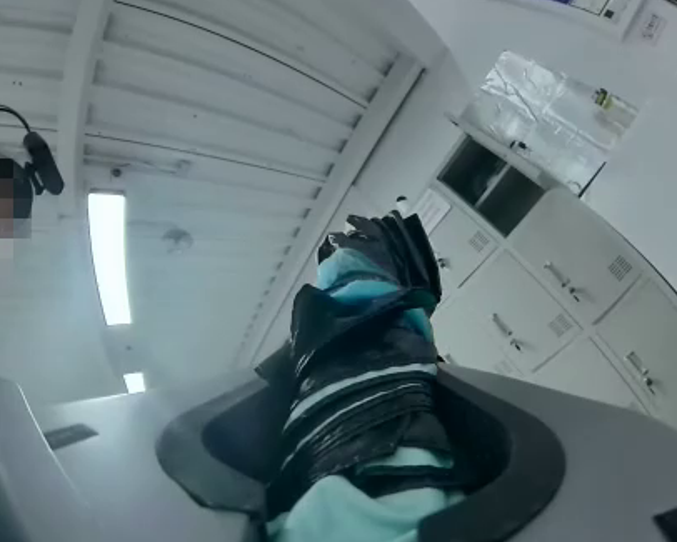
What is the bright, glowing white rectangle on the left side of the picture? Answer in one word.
Light
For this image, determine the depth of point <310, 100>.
roughly 1.55 meters
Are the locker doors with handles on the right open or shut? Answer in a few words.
They are shut.
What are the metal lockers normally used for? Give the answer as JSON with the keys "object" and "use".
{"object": "lockers", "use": "storing belongings"}
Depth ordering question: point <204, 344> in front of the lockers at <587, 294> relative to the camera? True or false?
false
